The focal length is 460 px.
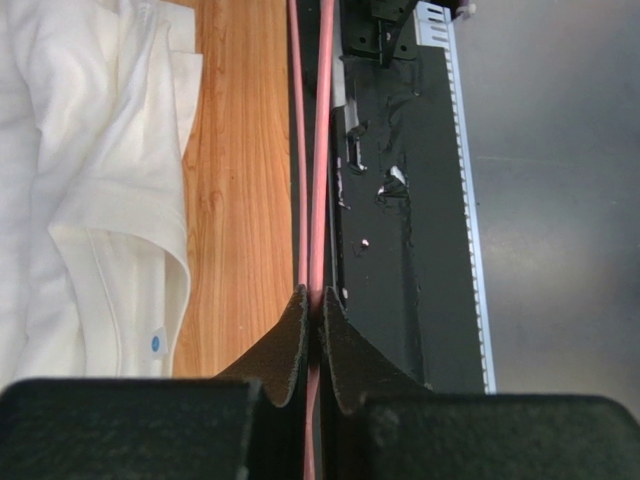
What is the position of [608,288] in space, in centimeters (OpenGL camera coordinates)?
(27.7, -4.7, -43.2)

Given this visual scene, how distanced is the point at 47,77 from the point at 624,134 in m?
0.54

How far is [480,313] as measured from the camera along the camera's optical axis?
0.38 m

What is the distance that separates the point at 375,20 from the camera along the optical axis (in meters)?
0.40

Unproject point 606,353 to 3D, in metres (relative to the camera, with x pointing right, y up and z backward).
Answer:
(0.263, -0.104, -0.413)

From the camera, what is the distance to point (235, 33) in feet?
1.19

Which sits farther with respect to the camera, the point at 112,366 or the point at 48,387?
the point at 112,366

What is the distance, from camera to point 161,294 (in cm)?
26.5

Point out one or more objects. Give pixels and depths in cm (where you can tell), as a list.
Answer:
- black base plate (401,217): 37.1 cm
- hanger (323,113)
- wooden table (237,145): 34.0 cm

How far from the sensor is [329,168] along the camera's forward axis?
369mm

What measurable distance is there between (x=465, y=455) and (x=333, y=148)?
0.35m

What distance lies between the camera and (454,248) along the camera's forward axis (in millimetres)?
380

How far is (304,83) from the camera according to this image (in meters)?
0.38

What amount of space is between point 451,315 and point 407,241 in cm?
6.9

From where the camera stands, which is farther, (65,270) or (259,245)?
(259,245)

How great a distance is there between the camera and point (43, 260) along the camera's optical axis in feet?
0.87

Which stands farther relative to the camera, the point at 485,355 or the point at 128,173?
the point at 485,355

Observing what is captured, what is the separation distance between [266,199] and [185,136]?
0.237 ft
